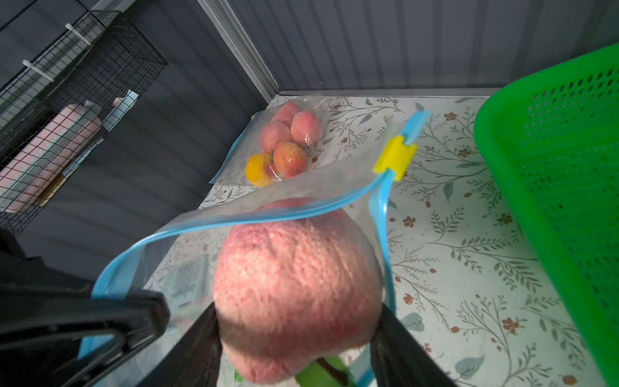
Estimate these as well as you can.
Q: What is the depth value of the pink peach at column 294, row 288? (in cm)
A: I'd say 7.6 centimetres.
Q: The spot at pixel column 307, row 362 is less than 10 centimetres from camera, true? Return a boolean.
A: true
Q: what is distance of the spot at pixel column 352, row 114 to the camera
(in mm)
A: Roughly 492 millimetres.
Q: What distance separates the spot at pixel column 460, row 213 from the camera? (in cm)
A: Around 29.6 centimetres.
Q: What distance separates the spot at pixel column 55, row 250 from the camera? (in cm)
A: The depth is 46.0 centimetres.
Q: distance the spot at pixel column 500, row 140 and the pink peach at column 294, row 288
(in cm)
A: About 30.3 centimetres apart.
